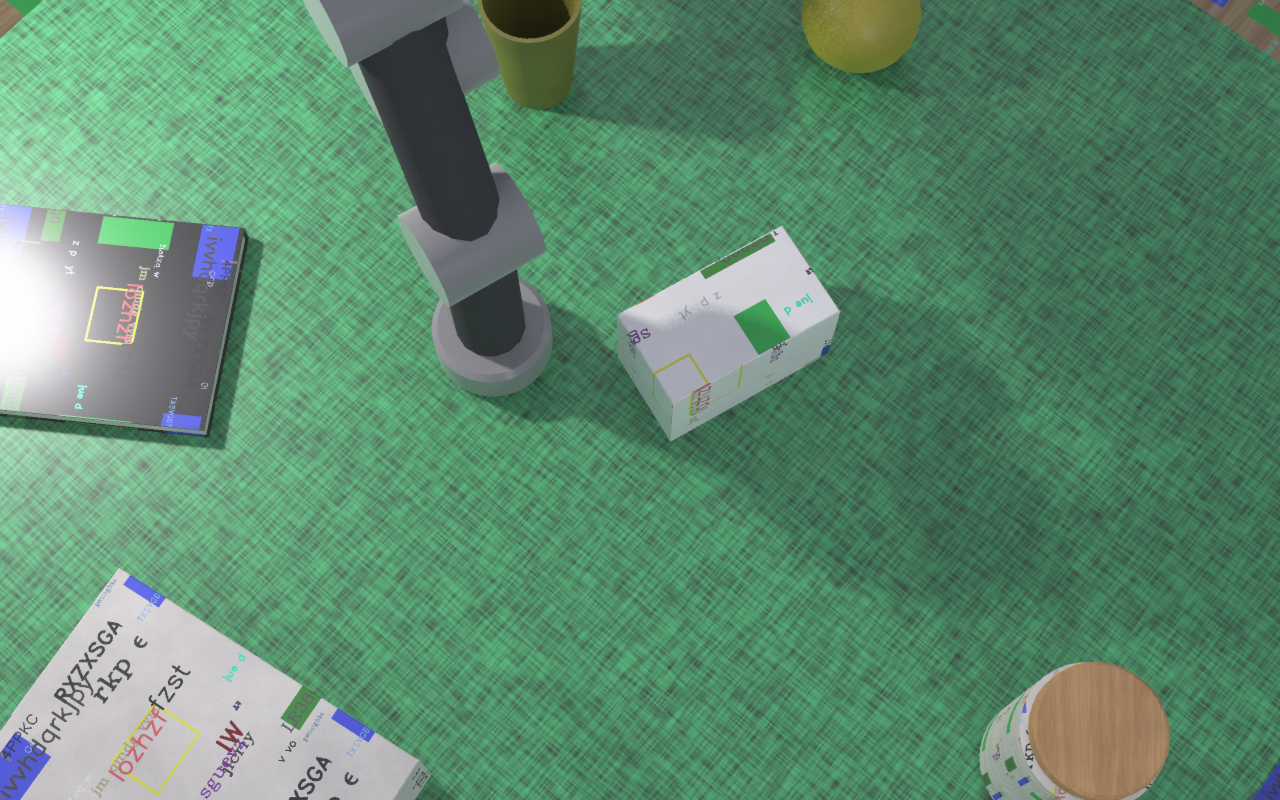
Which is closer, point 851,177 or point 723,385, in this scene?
point 723,385

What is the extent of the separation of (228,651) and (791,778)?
1.130ft

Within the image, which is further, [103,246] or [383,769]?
[103,246]

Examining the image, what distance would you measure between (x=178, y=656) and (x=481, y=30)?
40.9 centimetres

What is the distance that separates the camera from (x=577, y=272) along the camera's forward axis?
115.1cm

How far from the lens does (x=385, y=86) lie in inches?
33.48

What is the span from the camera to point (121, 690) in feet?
3.269

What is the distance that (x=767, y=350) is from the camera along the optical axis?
1054 millimetres

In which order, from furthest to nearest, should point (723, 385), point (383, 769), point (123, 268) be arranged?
1. point (123, 268)
2. point (723, 385)
3. point (383, 769)

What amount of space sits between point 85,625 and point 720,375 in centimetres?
40.5

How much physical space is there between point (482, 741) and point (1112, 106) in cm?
60.9

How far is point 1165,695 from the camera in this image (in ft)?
3.476

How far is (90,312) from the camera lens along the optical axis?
112.5cm

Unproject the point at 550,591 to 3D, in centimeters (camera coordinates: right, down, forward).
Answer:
(-5.6, 12.0, 108.0)

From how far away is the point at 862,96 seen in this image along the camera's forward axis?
1.196 meters

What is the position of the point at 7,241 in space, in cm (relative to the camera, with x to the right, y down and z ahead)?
(-42.0, -10.5, 114.1)

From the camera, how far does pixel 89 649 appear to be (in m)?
1.004
